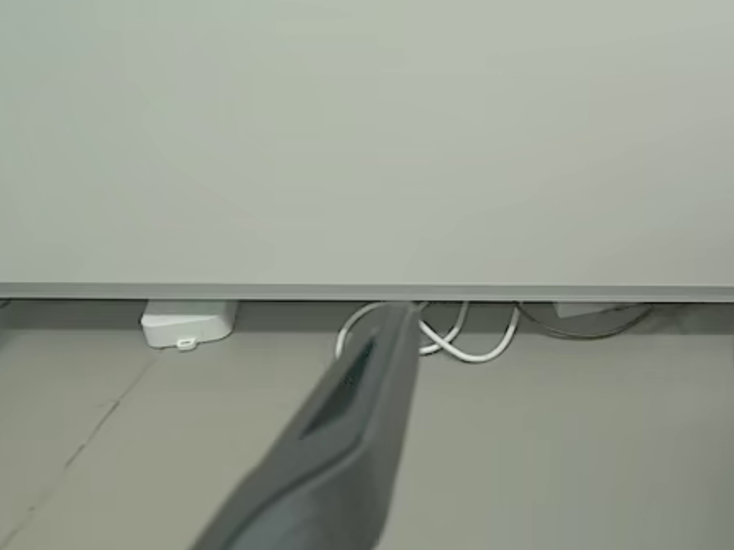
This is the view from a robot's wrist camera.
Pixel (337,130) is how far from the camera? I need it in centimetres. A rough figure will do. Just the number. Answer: 79
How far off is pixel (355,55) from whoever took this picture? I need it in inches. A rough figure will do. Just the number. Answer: 29
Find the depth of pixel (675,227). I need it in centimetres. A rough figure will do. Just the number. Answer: 74
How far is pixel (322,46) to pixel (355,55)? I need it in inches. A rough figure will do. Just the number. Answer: 1
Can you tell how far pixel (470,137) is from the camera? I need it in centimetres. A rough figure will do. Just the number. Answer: 75
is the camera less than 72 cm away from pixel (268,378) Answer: No.
